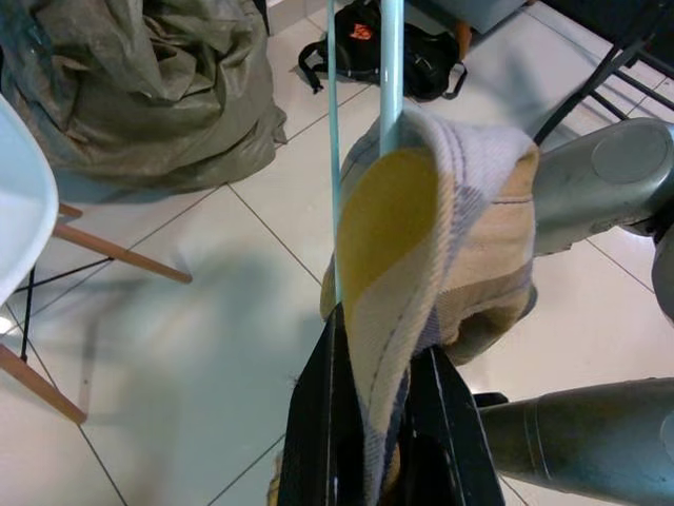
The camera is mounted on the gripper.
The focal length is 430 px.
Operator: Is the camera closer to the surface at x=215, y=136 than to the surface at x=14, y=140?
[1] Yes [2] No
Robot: [2]
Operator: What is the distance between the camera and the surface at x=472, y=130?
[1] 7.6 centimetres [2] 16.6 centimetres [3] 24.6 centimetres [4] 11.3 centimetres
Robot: [1]
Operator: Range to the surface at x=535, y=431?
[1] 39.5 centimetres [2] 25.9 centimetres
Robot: [1]
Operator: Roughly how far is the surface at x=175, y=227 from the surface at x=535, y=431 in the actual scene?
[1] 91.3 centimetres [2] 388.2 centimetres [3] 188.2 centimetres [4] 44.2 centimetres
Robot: [1]
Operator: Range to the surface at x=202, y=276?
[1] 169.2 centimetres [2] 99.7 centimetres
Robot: [2]
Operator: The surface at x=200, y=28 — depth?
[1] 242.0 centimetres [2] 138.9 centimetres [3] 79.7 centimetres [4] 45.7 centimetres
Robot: [3]
